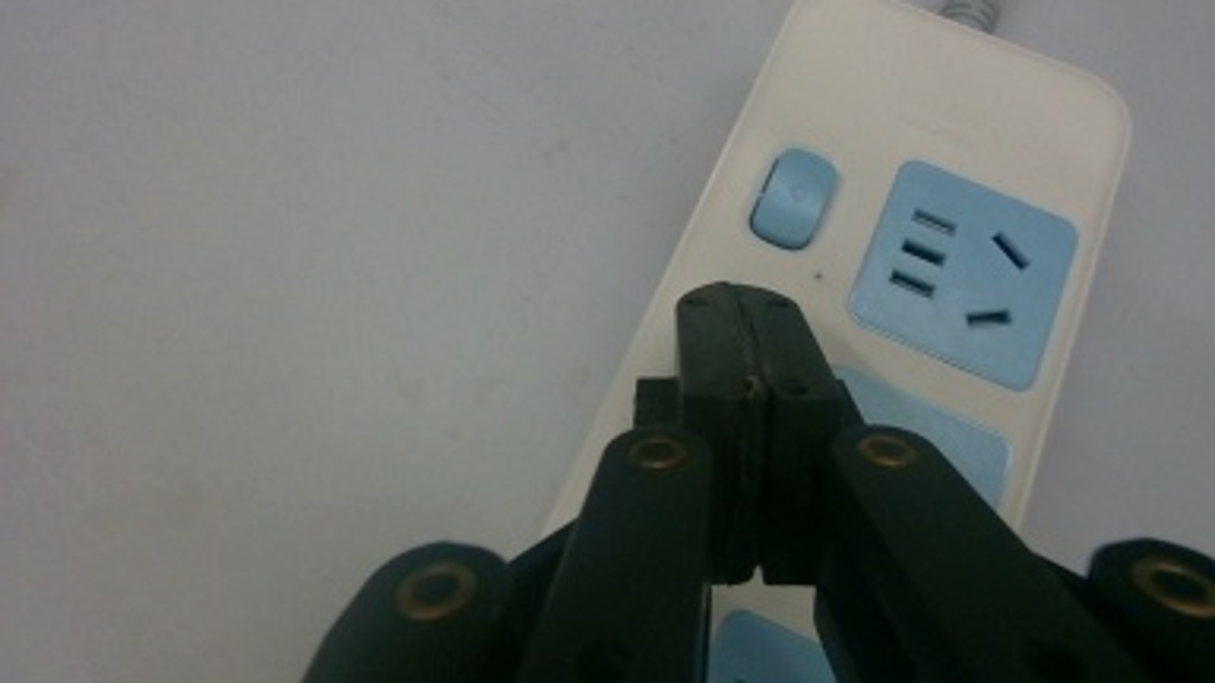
Operator: How long is the small blue switch button please, in centimetres? Answer in JSON.
Robot: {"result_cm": 1.8}
Operator: How wide does the hand have to open to take the small blue switch button, in centimetres? Answer in JSON.
Robot: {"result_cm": 1.2}
Operator: How far away from the viewer does the small blue switch button sit, in centimetres? Answer in JSON.
Robot: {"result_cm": 12.2}
